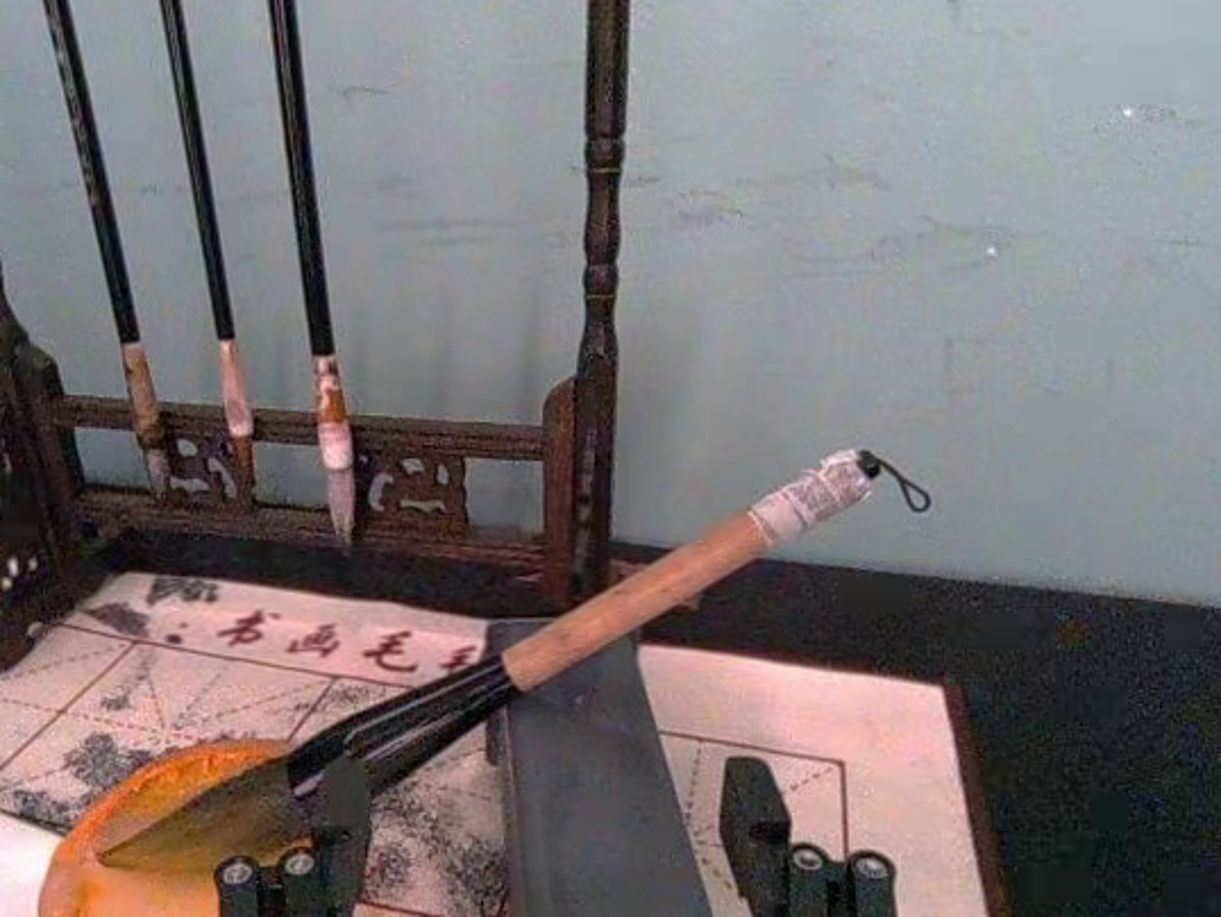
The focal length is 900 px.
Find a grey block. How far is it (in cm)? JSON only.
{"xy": [591, 811], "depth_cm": 22.7}
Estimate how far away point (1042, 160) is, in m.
0.346
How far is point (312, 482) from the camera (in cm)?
51.7
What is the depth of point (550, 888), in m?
0.206
